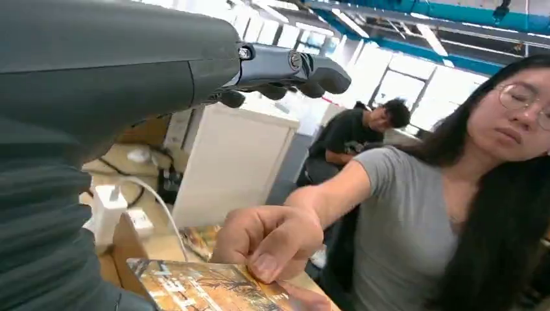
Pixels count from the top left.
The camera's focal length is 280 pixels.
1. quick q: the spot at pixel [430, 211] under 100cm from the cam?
Yes.
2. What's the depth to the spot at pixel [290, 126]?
Looks like 53.8cm.
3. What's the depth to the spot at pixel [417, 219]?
56.6cm, roughly.
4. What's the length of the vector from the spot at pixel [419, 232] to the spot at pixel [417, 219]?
That's roughly 2.6cm.
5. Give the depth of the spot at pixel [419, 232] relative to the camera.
Estimated at 56.0cm.
